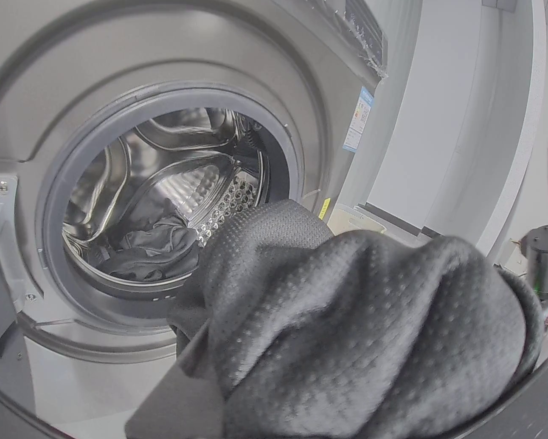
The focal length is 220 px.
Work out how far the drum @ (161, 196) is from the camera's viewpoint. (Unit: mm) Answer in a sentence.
Measured from the camera, the drum @ (161, 196) is 501 mm away.
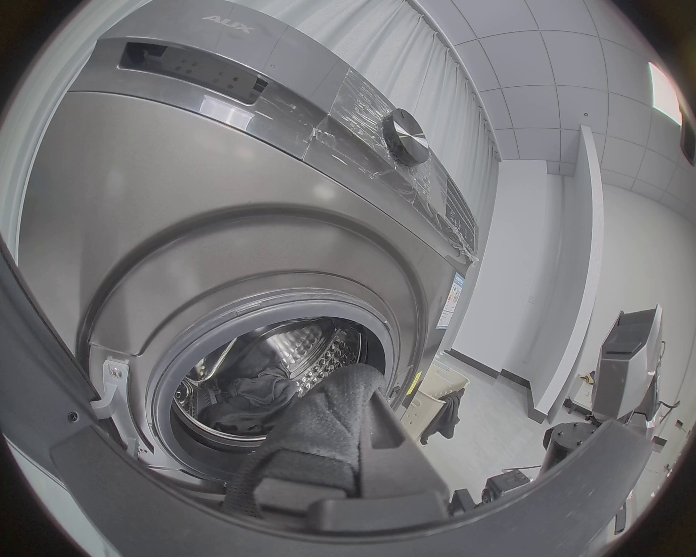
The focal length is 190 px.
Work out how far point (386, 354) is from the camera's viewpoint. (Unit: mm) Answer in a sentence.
Measured from the camera, point (386, 354) is 248 mm away.
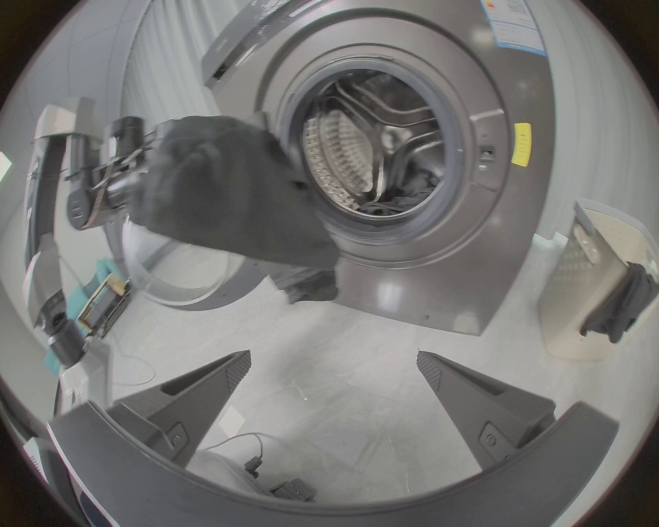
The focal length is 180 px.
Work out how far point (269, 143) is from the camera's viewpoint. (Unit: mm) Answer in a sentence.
Measured from the camera, point (269, 143) is 136 mm away.
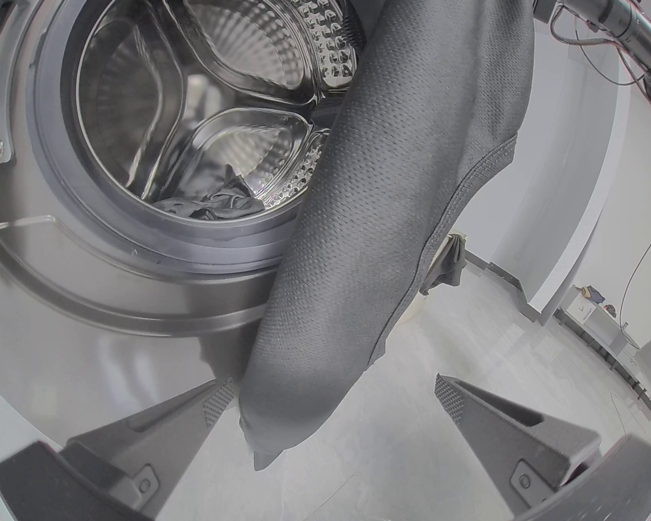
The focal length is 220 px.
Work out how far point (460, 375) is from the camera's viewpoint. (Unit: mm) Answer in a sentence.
Measured from the camera, point (460, 375) is 561 mm away.
